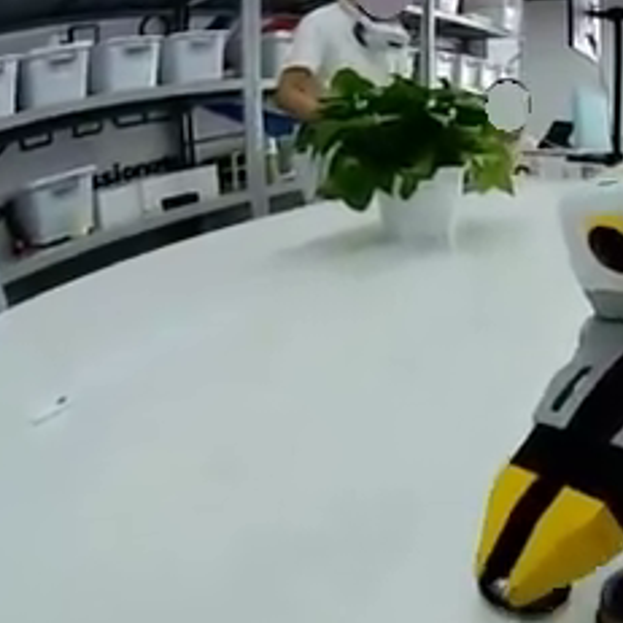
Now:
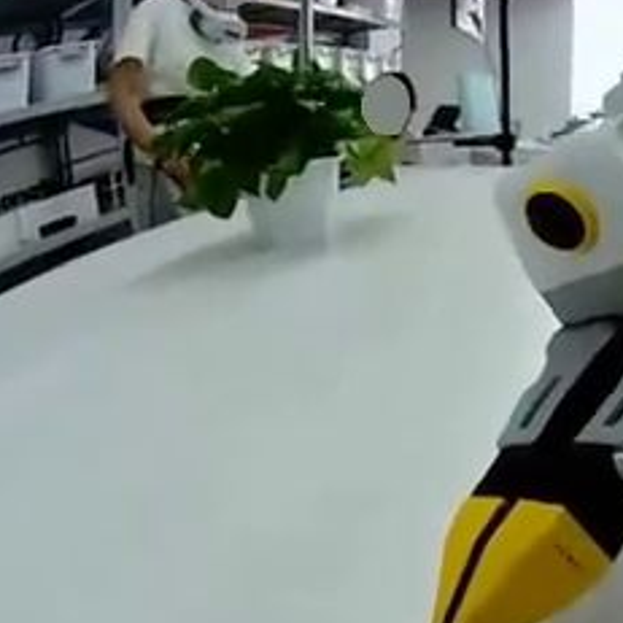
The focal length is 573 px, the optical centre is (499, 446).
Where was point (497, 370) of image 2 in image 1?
hidden
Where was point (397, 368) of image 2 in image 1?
[509, 347]
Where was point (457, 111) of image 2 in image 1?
[570, 128]
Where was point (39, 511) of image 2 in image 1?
[206, 420]
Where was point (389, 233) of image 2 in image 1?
[504, 236]
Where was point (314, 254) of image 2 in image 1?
[436, 250]
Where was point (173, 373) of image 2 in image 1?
[320, 333]
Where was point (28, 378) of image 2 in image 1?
[180, 326]
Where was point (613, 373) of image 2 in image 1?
moved
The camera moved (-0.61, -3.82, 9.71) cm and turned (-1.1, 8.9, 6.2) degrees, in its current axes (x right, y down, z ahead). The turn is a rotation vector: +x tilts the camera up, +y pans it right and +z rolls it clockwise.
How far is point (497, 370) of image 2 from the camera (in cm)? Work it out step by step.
Match in image 1: hidden, so can't triangulate
Depth ≈ 40.2 cm
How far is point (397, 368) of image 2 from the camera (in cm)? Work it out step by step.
Match in image 1: (509, 347)
Lens distortion: small
Corrected for the turn = (509, 347) rotated by (1.1, -8.9, -6.2) degrees = (408, 339)
Shift in y = 339 − 368 = -29 px
Pixels from centre = 339 − 446 = -107 px
Depth = (focal length × move down − pixels from centre × move ahead) ÷ shift = (573 × (-3.82) − (-107) × 9.71) ÷ (-29) = (-2188.86 − (-1038.97)) ÷ (-29) = -1149.89 ÷ (-29) = 39.7 cm
